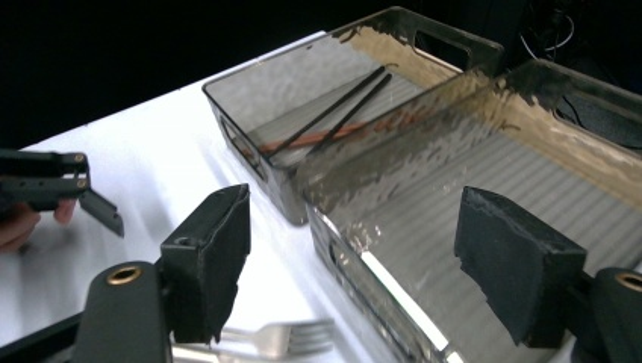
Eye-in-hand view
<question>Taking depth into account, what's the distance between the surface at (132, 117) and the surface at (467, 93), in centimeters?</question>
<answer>41.1 cm</answer>
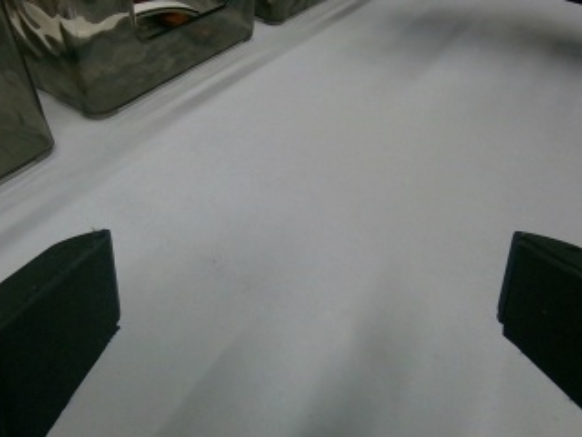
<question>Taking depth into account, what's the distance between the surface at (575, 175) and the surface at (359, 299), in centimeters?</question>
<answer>16.6 cm</answer>
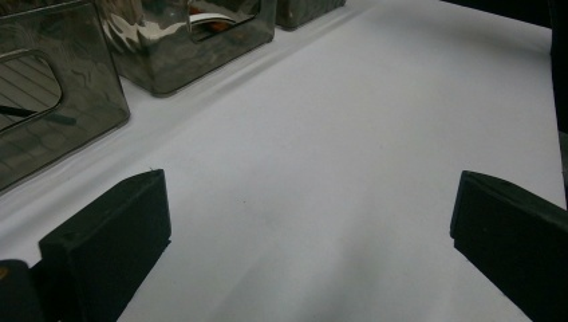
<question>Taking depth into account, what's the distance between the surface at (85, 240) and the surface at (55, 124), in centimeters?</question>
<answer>13.2 cm</answer>
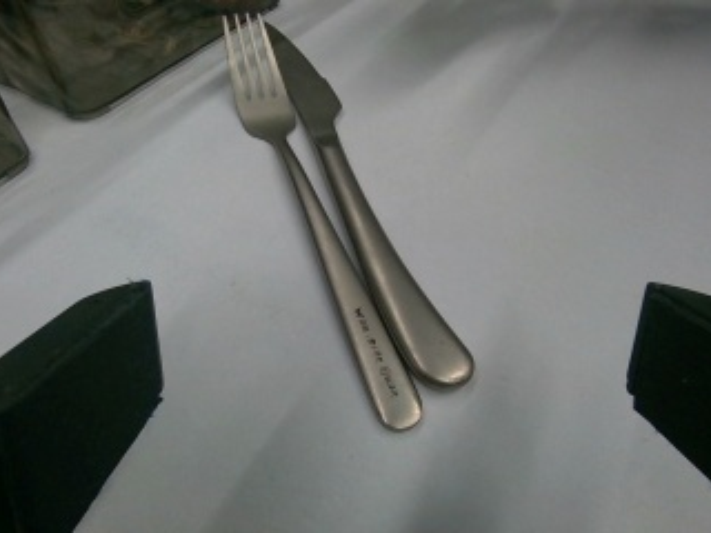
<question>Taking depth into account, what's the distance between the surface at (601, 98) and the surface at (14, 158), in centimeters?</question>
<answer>26.7 cm</answer>
